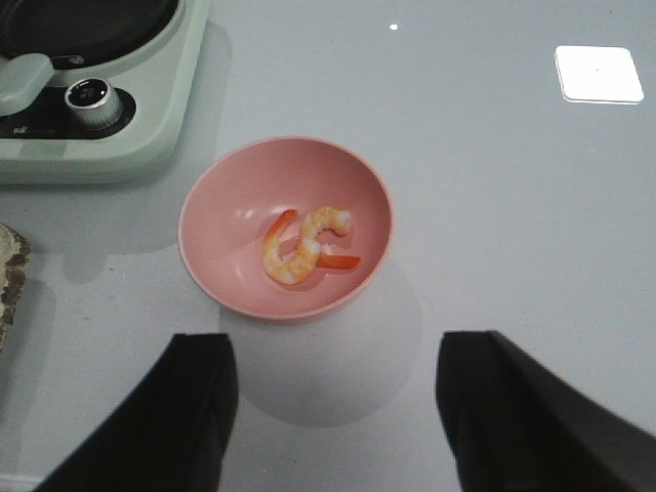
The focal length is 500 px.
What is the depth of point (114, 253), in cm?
37.5
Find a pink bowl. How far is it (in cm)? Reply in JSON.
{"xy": [270, 176], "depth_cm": 36.0}
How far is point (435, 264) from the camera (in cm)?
36.2
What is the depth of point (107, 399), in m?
0.32
